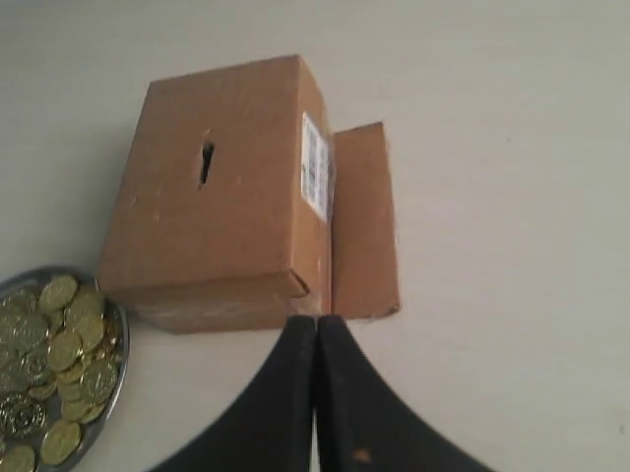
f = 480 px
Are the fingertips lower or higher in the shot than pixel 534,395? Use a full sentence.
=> The fingertips are higher in the shot.
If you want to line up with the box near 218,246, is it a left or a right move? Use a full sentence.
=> In the photo, the box near 218,246 is found to the left of the gripper.
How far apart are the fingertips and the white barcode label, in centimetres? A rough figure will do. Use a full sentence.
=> The distance from the fingertips to the white barcode label is 26cm.
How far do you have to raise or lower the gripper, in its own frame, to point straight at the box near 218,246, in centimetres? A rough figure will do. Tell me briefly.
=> You'd move 5cm down.
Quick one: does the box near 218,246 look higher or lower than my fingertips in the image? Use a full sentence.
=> The box near 218,246 is higher in the image.
